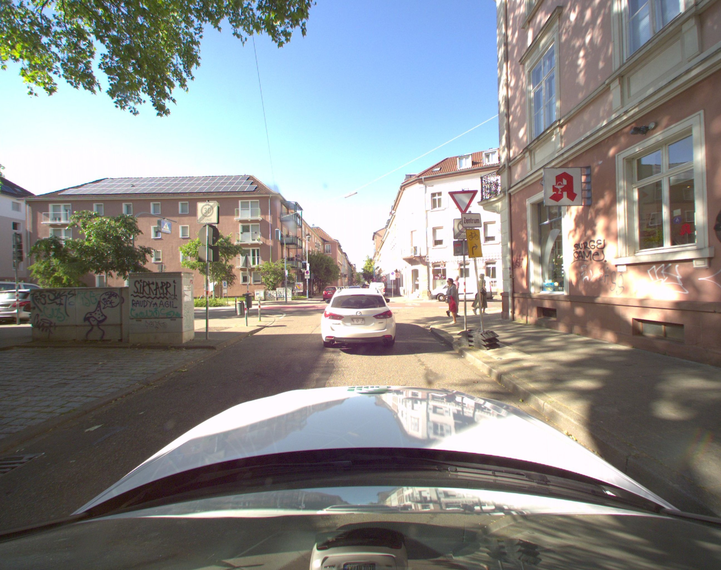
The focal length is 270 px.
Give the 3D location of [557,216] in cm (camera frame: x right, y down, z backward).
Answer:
(505, -174, -708)

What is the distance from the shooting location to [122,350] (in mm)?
6694

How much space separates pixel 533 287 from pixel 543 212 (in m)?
2.19

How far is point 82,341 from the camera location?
7.18 meters

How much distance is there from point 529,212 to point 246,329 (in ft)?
31.6

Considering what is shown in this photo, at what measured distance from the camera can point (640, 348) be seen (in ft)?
15.6

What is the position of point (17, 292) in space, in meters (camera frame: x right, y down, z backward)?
(-15.17, 0.38, -11.75)

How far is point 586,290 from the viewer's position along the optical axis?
19.8 ft

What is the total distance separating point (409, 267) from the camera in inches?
1153

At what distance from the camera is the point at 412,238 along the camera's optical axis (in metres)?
29.0

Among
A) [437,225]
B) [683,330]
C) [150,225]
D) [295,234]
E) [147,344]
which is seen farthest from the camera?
[295,234]

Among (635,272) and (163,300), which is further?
(163,300)

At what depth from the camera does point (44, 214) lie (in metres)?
31.3

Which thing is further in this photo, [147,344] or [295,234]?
[295,234]

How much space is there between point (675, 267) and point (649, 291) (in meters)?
0.58

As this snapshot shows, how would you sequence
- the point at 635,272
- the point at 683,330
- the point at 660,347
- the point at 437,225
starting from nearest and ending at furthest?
the point at 683,330 < the point at 660,347 < the point at 635,272 < the point at 437,225

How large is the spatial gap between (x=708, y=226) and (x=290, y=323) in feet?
36.0

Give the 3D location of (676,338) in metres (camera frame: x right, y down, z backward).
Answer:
(5.02, 0.88, -4.36)

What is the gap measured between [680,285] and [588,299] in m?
1.72

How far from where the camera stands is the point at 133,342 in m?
7.10

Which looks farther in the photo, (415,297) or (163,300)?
(415,297)

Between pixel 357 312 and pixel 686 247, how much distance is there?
5616 mm

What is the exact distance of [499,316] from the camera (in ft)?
32.9
